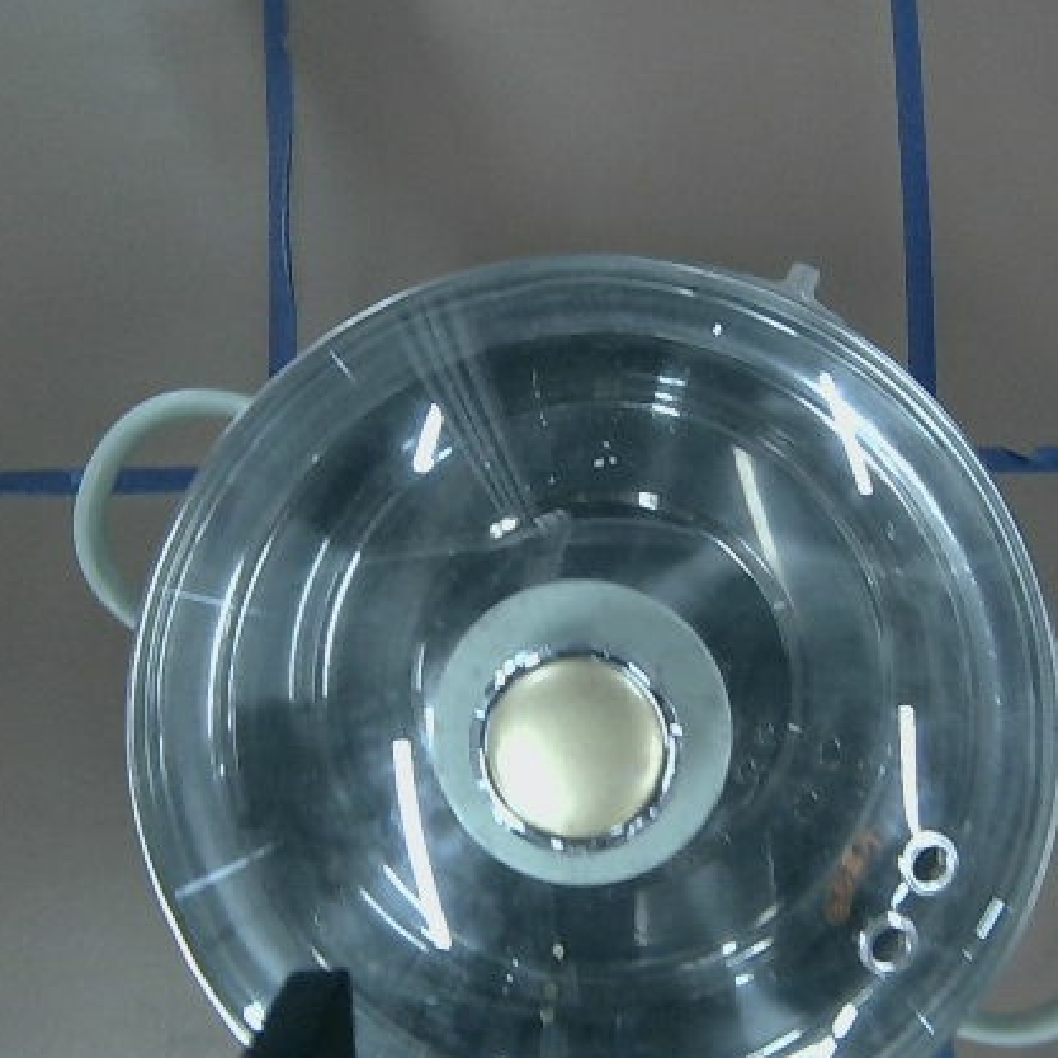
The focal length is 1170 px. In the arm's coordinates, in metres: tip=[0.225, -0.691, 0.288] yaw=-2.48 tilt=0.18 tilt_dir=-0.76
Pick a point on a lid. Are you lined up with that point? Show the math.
Lid: at (597, 693)
Where the gripper would land: (686, 860)
Gap right in the picture ≈ -0.019 m
Gap up in the picture ≈ 0.038 m
Picture right, in the arm's axes = (cos(yaw), sin(yaw)) = (cos(-2.48), sin(-2.48)) = (-0.789, -0.614)
Picture up, in the arm's axes = (-sin(yaw), cos(yaw)) = (0.614, -0.789)
Move = gap right × picture right + gap up × picture up = -0.019 × (-0.789, -0.614) + 0.038 × (0.614, -0.789) = (0.038, -0.018) m
New position = tip + move = (0.225, -0.691) + (0.038, -0.018) = (0.263, -0.709) m
Length of the move = √(0.038² + (-0.018)²) = 0.042 m
Lined up (within 0.02 m)? 0.042 ≥ 0.02, so no
